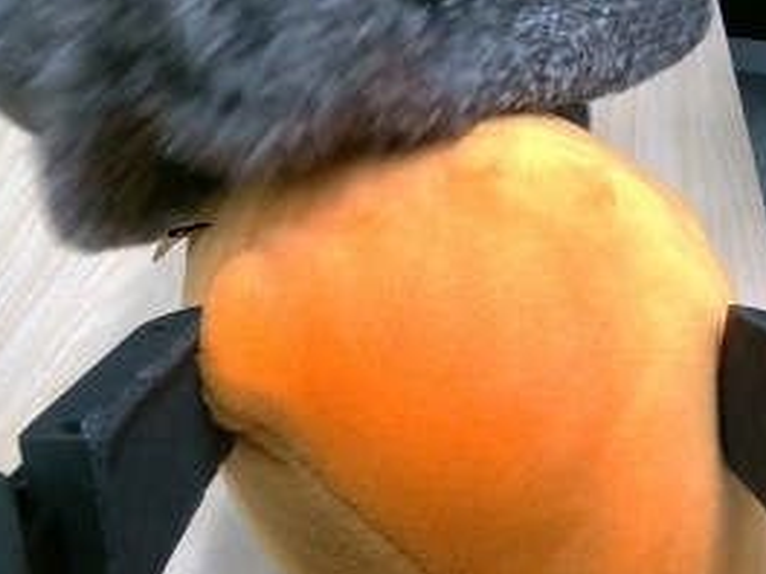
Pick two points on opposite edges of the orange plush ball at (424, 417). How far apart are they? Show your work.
Actual size ≈ 6.7 cm
Edges: (237, 451), (714, 365)
Size in the image = sqrt((714 - 237)^2 + (451 - 365)^2) = 485 px
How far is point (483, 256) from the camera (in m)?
0.078
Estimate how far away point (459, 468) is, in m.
0.075
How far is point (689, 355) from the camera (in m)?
0.085
